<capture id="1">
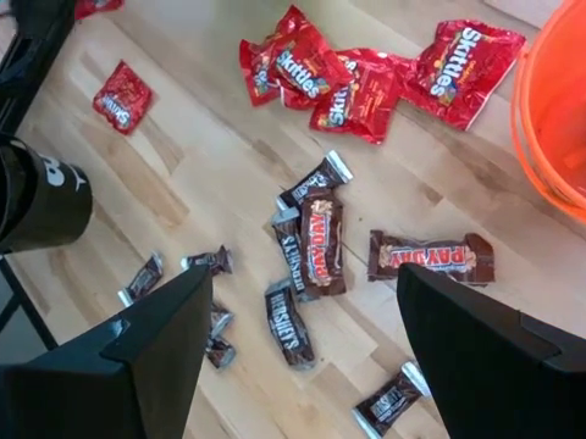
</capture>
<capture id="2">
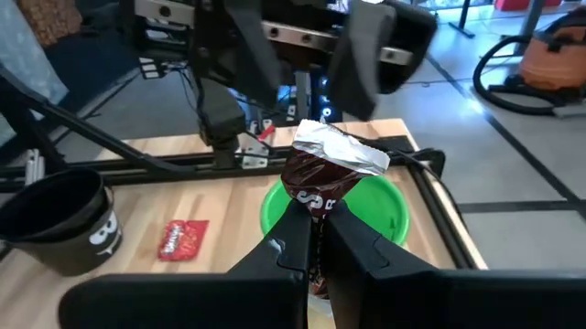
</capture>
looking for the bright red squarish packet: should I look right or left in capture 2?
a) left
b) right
a

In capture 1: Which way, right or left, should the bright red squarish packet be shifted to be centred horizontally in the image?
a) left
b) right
a

